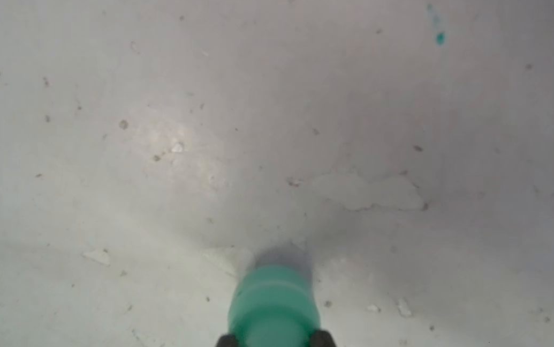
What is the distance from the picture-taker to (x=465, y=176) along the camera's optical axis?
10.4cm

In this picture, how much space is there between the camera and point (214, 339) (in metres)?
0.132

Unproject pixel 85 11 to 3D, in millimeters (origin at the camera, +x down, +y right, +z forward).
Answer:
(-42, -53, 95)

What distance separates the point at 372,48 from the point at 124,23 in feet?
0.220

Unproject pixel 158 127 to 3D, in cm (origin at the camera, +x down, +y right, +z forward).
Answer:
(-1.3, -3.5, 10.6)

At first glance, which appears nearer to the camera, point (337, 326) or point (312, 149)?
point (312, 149)

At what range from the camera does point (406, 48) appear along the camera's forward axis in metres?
0.093

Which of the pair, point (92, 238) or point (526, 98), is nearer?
point (526, 98)

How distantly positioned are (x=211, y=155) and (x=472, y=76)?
0.245 feet

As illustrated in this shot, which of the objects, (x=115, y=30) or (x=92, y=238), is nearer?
(x=115, y=30)

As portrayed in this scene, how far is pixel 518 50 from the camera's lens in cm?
9.1

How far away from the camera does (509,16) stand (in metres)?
0.088

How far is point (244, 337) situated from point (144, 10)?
0.274ft

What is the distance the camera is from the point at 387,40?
0.093m

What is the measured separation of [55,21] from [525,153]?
13.5 cm

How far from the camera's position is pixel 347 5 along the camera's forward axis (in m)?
0.090

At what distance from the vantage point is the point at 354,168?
0.105 metres

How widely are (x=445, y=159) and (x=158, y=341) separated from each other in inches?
4.47

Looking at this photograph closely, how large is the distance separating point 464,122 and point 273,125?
0.172 ft

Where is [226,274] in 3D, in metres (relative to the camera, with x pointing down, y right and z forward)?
(0.031, -0.017, 0.122)

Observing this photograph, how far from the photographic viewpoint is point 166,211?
0.115 metres
